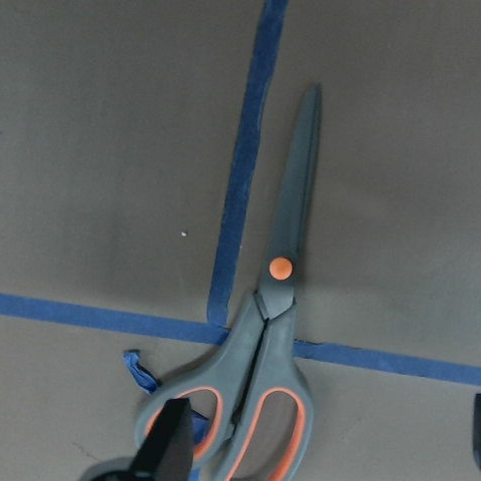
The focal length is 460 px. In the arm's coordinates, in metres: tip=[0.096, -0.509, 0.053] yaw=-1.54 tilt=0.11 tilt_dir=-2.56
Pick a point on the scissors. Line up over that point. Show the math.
Scissors: at (252, 368)
Spot straight below the gripper: (312, 341)
Offset right in the image: about -0.028 m
Offset up in the image: about -0.011 m
Image right, in the arm's axes = (cos(yaw), sin(yaw)) = (cos(-1.54), sin(-1.54)) = (0.031, -1.000)
Image up, in the arm's axes = (-sin(yaw), cos(yaw)) = (1.000, 0.031)
Move = offset right * image right + offset up * image up = -0.028 * (0.031, -1.000) + (-0.011) * (1.000, 0.031) = (-0.012, 0.028) m
New position = tip + move = (0.096, -0.509) + (-0.012, 0.028) = (0.084, -0.481) m
Length of the move = sqrt((-0.012)^2 + 0.028^2) = 0.030 m
Lined up already (within 0.02 m)? 0.030 >= 0.02, so no
